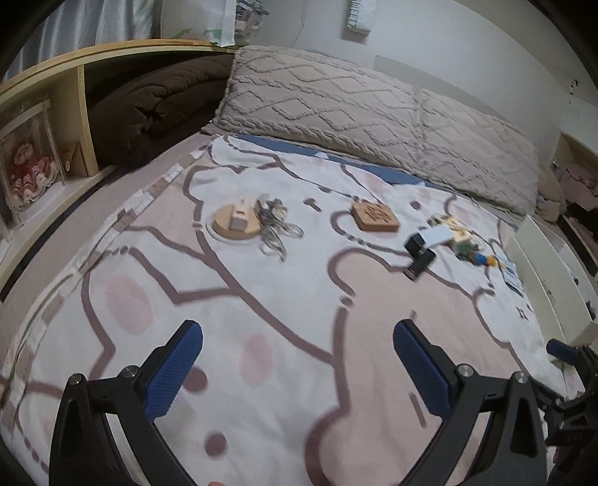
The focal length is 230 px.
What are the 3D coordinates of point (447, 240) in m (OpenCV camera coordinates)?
(0.259, -0.007, 0.342)

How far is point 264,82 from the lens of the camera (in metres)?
0.57

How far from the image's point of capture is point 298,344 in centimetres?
19.2

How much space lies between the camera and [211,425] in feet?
0.40

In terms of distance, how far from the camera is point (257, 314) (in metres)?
0.21

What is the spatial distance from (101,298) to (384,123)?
0.77 m

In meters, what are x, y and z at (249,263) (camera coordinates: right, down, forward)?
(-0.055, 0.023, 0.253)

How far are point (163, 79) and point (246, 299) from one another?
0.51m

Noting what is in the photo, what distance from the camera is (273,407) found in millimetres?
144

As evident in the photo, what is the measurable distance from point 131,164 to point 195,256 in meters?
0.33

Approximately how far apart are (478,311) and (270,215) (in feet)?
1.08

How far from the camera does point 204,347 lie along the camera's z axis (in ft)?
0.55

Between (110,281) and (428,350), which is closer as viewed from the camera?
(428,350)

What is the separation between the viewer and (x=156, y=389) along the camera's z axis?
58 millimetres

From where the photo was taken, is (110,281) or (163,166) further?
(163,166)

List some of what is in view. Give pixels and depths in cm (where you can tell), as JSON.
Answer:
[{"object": "brown wooden tile", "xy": [375, 217], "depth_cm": 36.8}, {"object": "clear case", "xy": [27, 168]}, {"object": "wooden shelf", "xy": [49, 93]}, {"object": "white block", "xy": [236, 222], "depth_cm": 27.1}, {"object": "brown folded duvet", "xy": [157, 100], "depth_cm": 34.9}]

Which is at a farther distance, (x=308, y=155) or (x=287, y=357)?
(x=308, y=155)

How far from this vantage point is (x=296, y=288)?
0.24m
